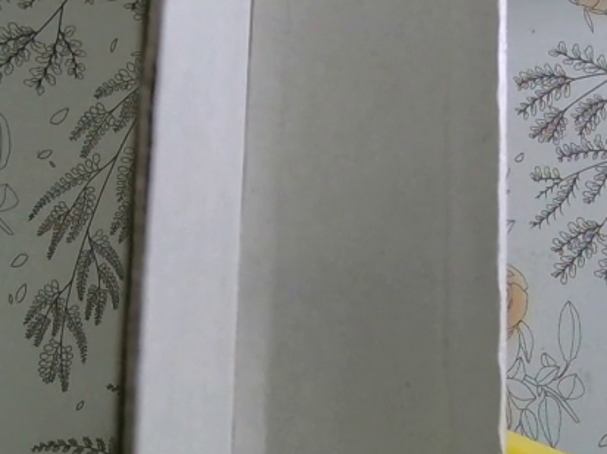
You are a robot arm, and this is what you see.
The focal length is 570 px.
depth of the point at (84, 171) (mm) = 191
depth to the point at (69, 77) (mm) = 195
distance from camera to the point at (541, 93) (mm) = 201
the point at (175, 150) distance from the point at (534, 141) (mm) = 176
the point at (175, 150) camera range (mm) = 50
